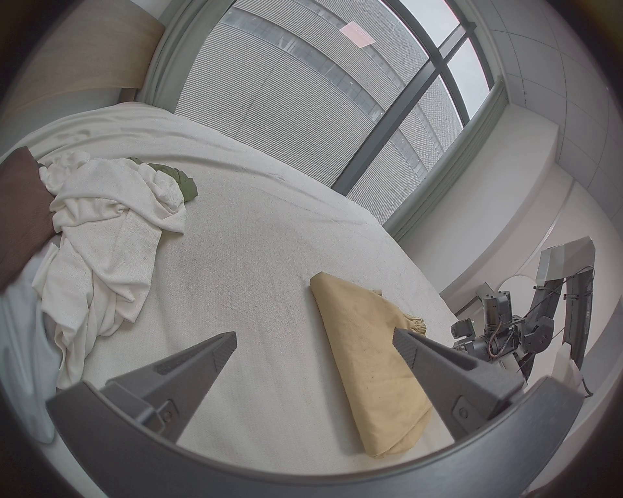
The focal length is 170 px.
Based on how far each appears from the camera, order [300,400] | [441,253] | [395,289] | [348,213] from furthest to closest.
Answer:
1. [441,253]
2. [348,213]
3. [395,289]
4. [300,400]

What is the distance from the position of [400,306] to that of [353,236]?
30.6 centimetres

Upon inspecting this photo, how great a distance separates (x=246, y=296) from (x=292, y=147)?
116.9cm

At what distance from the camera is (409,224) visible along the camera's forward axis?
165.4 centimetres

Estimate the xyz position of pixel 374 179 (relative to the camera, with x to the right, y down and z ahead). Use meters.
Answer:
(0.550, -0.615, 1.349)

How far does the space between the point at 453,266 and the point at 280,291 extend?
187.5cm

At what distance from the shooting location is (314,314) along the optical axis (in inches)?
9.62

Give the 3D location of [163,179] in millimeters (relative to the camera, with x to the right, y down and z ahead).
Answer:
(-224, -107, 190)

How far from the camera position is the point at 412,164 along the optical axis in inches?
52.49

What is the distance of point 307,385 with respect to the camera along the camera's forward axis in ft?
0.511

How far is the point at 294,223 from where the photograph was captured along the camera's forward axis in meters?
0.415

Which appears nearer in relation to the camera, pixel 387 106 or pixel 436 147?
pixel 387 106

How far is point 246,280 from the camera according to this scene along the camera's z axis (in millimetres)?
217

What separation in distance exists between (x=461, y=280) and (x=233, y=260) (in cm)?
216.3

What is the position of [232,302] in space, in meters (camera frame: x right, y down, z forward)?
(-0.094, 0.063, 0.183)

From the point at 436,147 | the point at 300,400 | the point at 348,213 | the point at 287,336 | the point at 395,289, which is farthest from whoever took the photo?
the point at 436,147

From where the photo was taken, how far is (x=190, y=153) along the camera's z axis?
1.192 ft

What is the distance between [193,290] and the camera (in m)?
0.162

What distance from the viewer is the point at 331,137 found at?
1111 millimetres

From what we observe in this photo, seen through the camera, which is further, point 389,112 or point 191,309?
point 389,112

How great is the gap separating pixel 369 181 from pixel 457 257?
118.1cm

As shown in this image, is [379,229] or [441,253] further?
[441,253]

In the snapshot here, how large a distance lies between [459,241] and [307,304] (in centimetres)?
189.1
